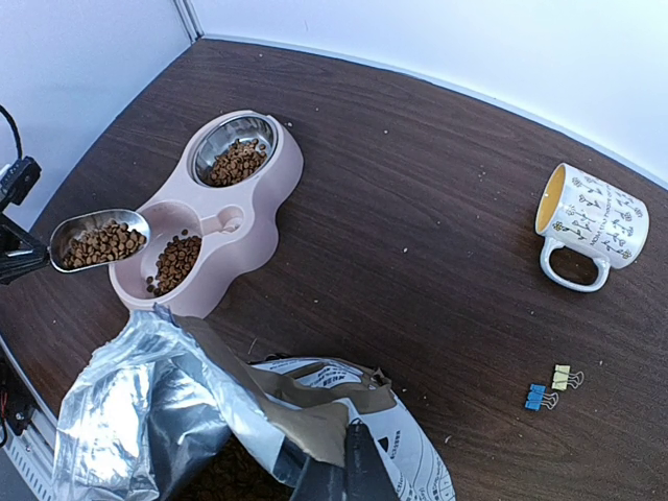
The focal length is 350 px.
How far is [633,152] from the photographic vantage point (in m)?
0.41

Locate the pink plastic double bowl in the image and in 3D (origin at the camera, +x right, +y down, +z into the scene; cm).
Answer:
(261,224), at (-8.4, -2.5, 37.7)

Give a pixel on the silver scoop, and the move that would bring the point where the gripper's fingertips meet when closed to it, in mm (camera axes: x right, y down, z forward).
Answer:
(89, 220), offset (-266, -84, 218)

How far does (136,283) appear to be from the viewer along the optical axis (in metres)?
0.38

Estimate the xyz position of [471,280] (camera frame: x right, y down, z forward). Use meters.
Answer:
(0.144, 0.035, 0.366)

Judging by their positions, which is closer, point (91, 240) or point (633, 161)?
point (91, 240)

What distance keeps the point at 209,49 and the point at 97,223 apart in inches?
19.28

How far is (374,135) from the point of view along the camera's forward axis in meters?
0.47

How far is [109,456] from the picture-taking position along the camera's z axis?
9.1 centimetres

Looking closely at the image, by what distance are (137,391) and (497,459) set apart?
1.088 feet

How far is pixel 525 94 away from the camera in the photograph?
0.46 m

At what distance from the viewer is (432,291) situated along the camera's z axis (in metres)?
0.37

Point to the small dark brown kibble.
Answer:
(99, 245)

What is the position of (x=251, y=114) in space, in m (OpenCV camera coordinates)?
(-0.116, -0.176, 0.434)

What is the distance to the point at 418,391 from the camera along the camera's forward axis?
0.32m

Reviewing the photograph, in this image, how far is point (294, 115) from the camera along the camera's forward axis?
0.50 meters

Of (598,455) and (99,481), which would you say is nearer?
(99,481)

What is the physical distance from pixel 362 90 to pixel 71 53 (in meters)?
0.54

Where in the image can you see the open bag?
[125, 418]

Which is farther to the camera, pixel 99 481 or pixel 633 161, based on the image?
pixel 633 161

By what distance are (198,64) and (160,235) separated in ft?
1.30
